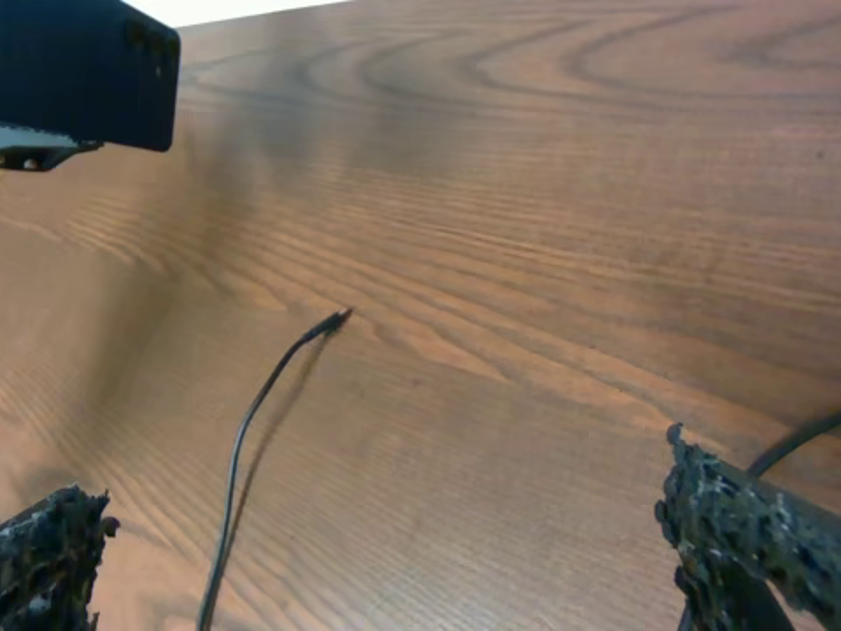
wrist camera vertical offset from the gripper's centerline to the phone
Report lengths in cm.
up 7 centimetres

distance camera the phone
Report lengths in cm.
27 centimetres

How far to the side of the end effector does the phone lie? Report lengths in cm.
left 14 centimetres

